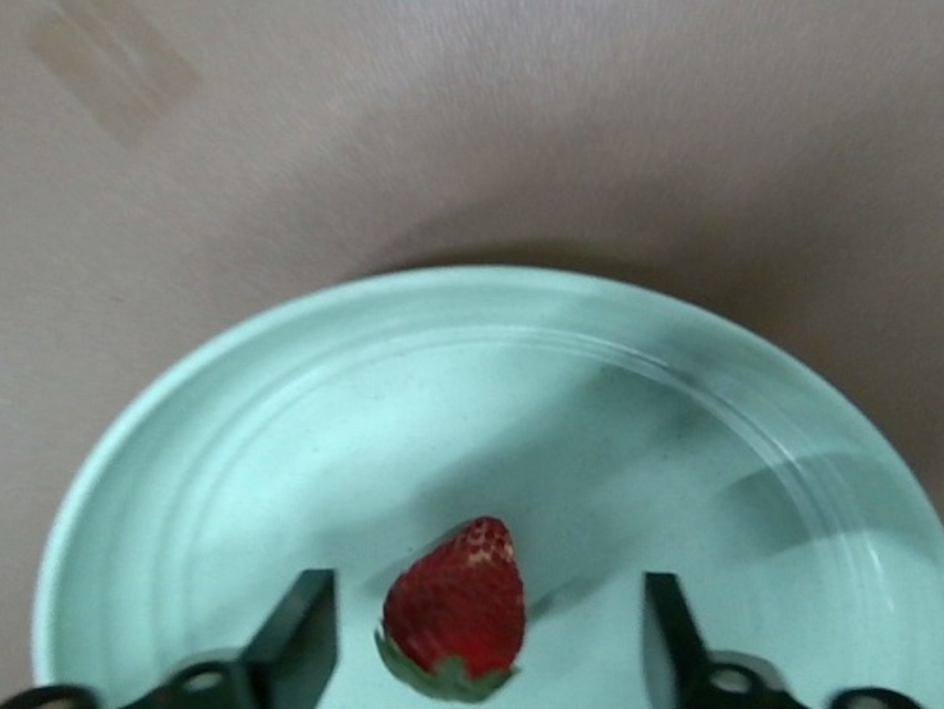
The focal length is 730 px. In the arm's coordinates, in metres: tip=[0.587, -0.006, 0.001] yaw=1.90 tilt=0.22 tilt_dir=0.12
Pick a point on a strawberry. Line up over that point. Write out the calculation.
Strawberry: at (450, 638)
Going straight down, the gripper lands at: (488, 603)
Error right in the image ≈ -0.005 m
Error up in the image ≈ 0.007 m (as if seen from straight overhead; perspective puts the point's pixel below the landing spot)
Image right, in the arm's axes = (cos(yaw), sin(yaw)) = (cos(1.90), sin(1.90)) = (-0.323, 0.946)
Image up, in the arm's axes = (-sin(yaw), cos(yaw)) = (-0.946, -0.323)
Move = error right * image right + error up * image up = -0.005 * (-0.323, 0.946) + 0.007 * (-0.946, -0.323) = (-0.005, -0.007) m
Goal = tip + move = (0.587, -0.006) + (-0.005, -0.007) = (0.582, -0.013) m
Length of the move = sqrt((-0.005)^2 + (-0.007)^2) = 0.009 m
Already lined up (within 0.02 m)? 0.009 < 0.02, so yes
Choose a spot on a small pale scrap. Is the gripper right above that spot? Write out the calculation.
Small pale scrap: at (108, 55)
Going straight down, the gripper lands at: (488, 603)
Error right in the image ≈ -0.072 m
Error up in the image ≈ 0.119 m
Image right, in the arm's axes = (cos(yaw), sin(yaw)) = (cos(1.90), sin(1.90)) = (-0.323, 0.946)
Image up, in the arm's axes = (-sin(yaw), cos(yaw)) = (-0.946, -0.323)
Move = error right * image right + error up * image up = -0.072 * (-0.323, 0.946) + 0.119 * (-0.946, -0.323) = (-0.089, -0.107) m
Goal = tip + move = (0.587, -0.006) + (-0.089, -0.107) = (0.498, -0.113) m
Length of the move = sqrt((-0.089)^2 + (-0.107)^2) = 0.139 m
Lined up (within 0.02 m)? 0.139 >= 0.02, so no
